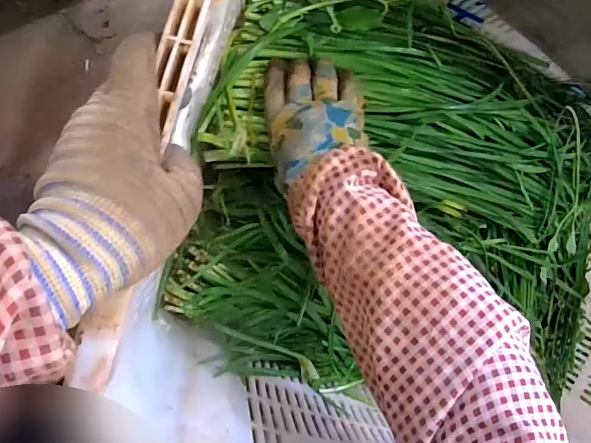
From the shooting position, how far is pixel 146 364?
0.36 m

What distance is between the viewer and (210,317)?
1.487ft

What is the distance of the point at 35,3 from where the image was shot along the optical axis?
501 mm

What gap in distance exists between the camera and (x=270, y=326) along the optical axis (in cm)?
46.6

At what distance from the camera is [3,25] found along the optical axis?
1.631ft

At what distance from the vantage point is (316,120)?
1.244 ft

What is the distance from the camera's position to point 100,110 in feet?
0.62

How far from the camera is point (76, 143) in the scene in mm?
189

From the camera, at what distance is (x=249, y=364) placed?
465 millimetres

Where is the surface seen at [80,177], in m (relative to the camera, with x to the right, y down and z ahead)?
(-0.093, -0.020, 0.184)
